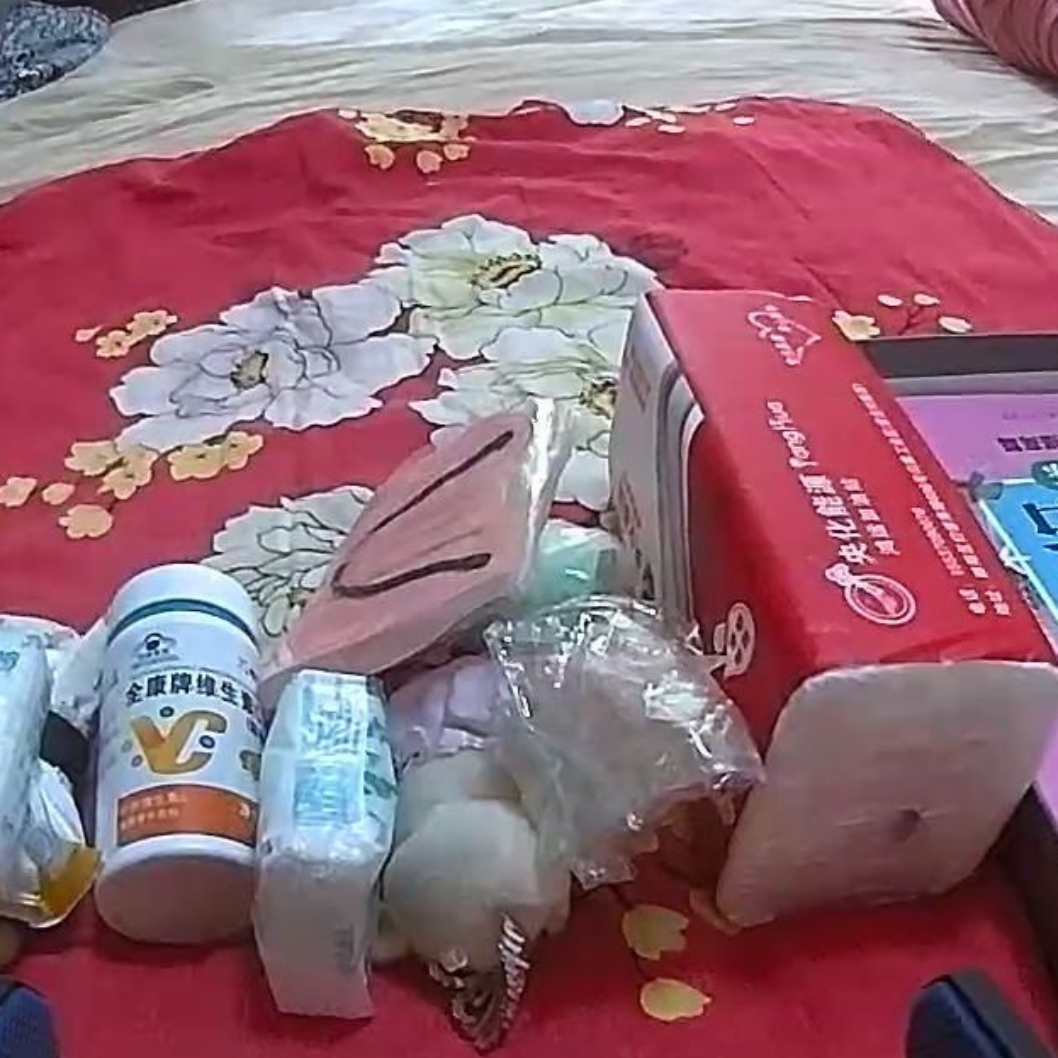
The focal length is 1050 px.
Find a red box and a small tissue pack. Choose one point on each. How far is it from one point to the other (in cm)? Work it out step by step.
Red box: pixel (807, 532), depth ≈ 23.3 cm
Small tissue pack: pixel (332, 838), depth ≈ 21.4 cm
Offset across the image ≈ 12.6 cm
Depth offset = 23.3 - 21.4 = 1.9 cm
Total distance = √(offset across the image² + depth offset²) = √(12.6² + 1.9²) = 12.7 cm
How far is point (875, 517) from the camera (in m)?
0.237
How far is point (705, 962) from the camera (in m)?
0.240
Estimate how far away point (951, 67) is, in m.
0.912
